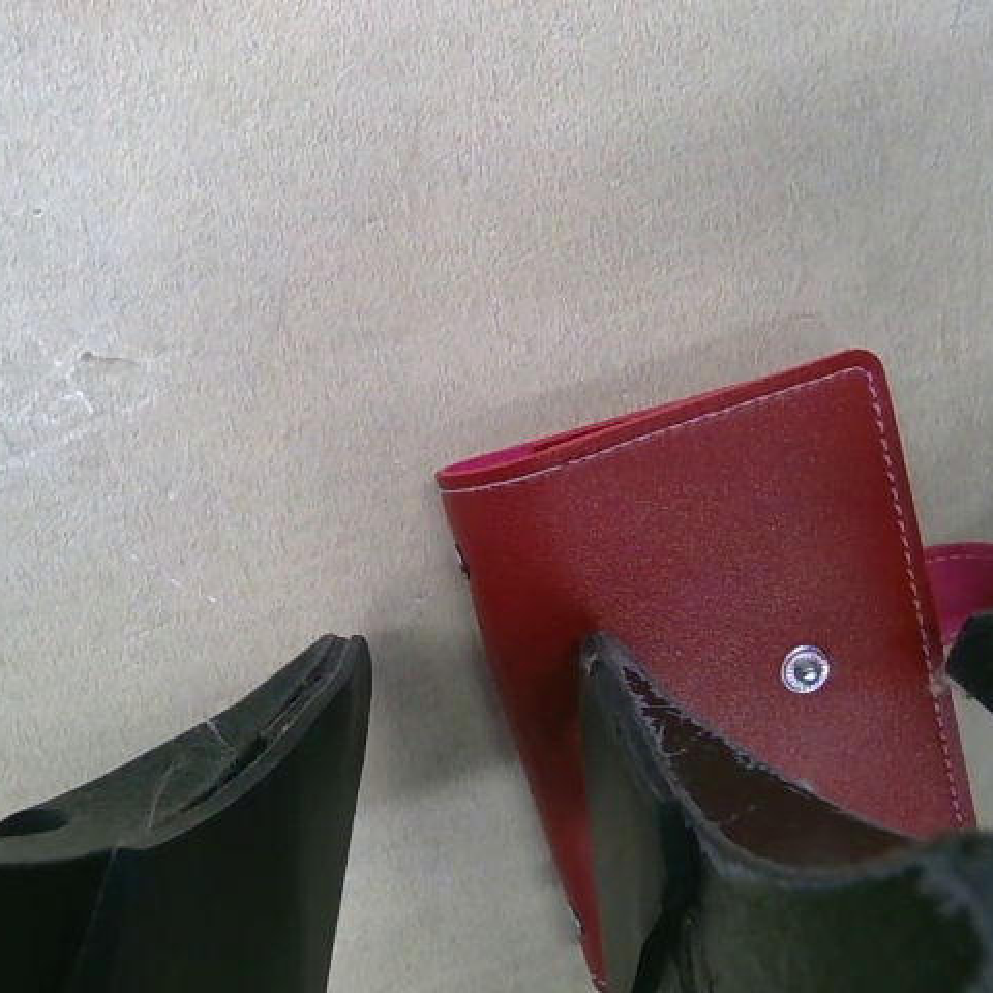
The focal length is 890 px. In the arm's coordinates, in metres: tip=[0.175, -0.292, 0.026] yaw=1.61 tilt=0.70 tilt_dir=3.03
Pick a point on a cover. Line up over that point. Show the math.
Cover: pixel (723, 538)
Where the gripper would land: (462, 629)
Gap right in the image ~ 0.044 m
Gap up in the image ~ 0.019 m
Image right, in the arm's axes = (cos(yaw), sin(yaw)) = (cos(1.61), sin(1.61)) = (-0.039, 0.999)
Image up, in the arm's axes = (-sin(yaw), cos(yaw)) = (-0.999, -0.039)
Move = gap right * image right + gap up * image up = 0.044 * (-0.039, 0.999) + 0.019 * (-0.999, -0.039) = (-0.021, 0.043) m
New position = tip + move = (0.175, -0.292) + (-0.021, 0.043) = (0.154, -0.249) m
Distance to move = sqrt((-0.021)**2 + 0.043**2) = 0.048 m
Lined up already (within 0.02 m)? 0.048 >= 0.02, so no
